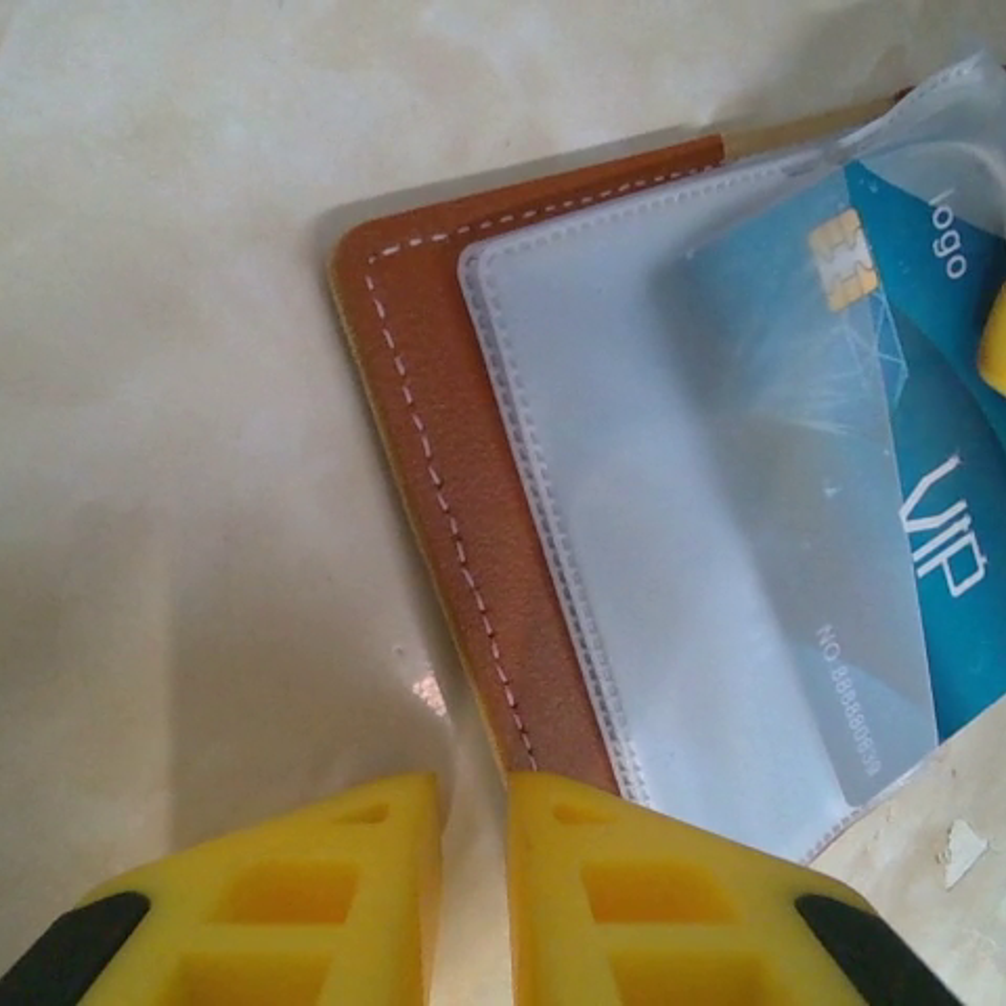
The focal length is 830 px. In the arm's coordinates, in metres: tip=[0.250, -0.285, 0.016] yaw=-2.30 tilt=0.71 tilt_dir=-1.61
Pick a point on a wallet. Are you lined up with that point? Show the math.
Wallet: at (401, 271)
Spot straight below the gripper: (457, 802)
Error right in the picture: about -0.011 m
Error up in the picture: about 0.059 m
Picture right, in the arm's axes = (cos(yaw), sin(yaw)) = (cos(-2.30), sin(-2.30)) = (-0.666, -0.746)
Picture up, in the arm's axes = (-sin(yaw), cos(yaw)) = (0.746, -0.666)
Move = error right * picture right + error up * picture up = -0.011 * (-0.666, -0.746) + 0.059 * (0.746, -0.666) = (0.051, -0.031) m
New position = tip + move = (0.250, -0.285) + (0.051, -0.031) = (0.301, -0.316) m
Distance to move = sqrt(0.051^2 + (-0.031)^2) = 0.060 m
Lined up (within 0.02 m)? 0.060 >= 0.02, so no
